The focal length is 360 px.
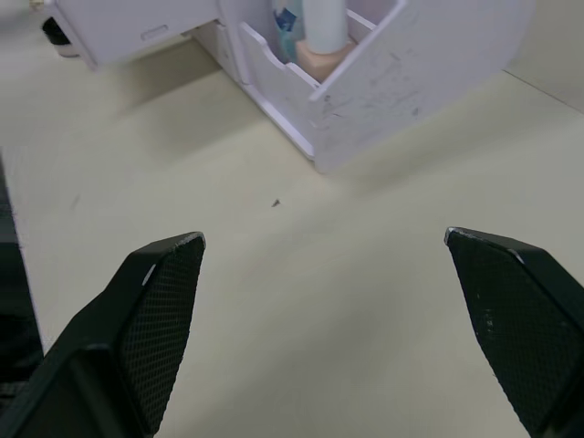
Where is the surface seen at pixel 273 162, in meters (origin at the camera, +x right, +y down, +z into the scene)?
(-0.014, -0.039, 0.261)

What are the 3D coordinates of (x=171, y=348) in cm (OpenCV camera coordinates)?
(-2.6, 2.8, 7.5)

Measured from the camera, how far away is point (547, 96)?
0.26 m

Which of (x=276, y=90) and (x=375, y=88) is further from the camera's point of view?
(x=276, y=90)

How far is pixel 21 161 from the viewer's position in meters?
0.28

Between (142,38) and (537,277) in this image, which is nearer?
(537,277)

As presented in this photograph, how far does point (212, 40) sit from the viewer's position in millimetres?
311

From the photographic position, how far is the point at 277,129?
0.28 metres

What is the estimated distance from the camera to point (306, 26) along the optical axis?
20.3cm

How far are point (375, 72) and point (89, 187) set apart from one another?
0.21 m

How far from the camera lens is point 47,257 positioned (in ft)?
0.76

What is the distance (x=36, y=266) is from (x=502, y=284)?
260mm

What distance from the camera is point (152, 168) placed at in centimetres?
26.8

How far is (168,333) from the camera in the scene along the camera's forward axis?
0.07m

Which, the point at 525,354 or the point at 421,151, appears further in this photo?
the point at 421,151

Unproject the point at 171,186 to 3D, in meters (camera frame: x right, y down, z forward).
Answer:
(-0.087, -0.021, 0.256)

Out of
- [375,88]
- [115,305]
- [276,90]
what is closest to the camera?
[115,305]

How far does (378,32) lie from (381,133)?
0.264ft

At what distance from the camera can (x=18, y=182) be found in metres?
0.27

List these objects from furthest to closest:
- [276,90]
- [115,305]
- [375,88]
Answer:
1. [276,90]
2. [375,88]
3. [115,305]

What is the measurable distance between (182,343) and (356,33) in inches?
8.04

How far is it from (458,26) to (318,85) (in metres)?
0.10

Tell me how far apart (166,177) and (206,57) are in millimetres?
152
